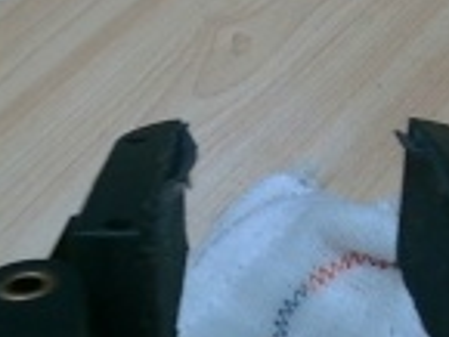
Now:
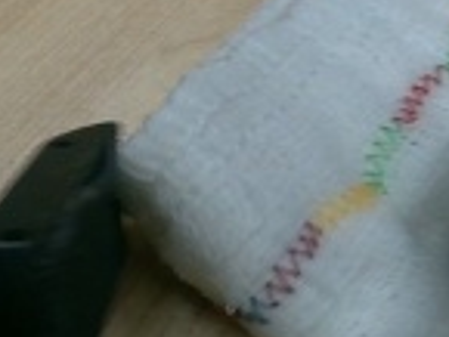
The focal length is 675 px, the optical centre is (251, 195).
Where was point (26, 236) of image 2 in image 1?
on the gripper
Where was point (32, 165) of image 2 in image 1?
on the gripper
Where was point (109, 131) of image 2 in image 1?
on the gripper
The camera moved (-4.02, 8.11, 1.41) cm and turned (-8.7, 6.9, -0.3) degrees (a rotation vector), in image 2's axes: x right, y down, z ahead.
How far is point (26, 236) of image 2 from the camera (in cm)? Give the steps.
Same point in image 1: it moves with the camera, so can't triangulate
Depth by eye ≈ 7.0 cm
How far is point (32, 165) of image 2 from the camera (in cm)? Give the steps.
Same point in image 1: it moves with the camera, so can't triangulate
Depth by eye ≈ 8.5 cm
